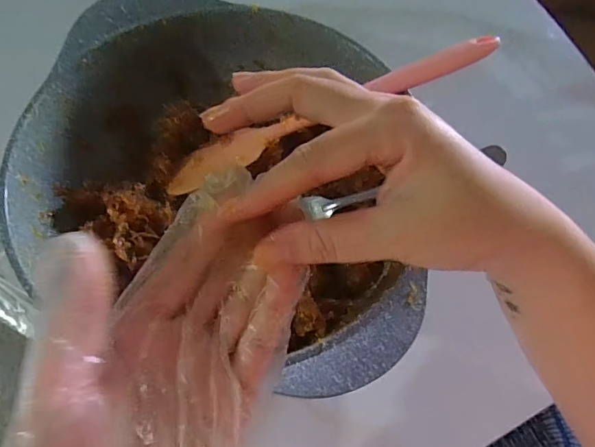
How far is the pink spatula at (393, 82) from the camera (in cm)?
33.4
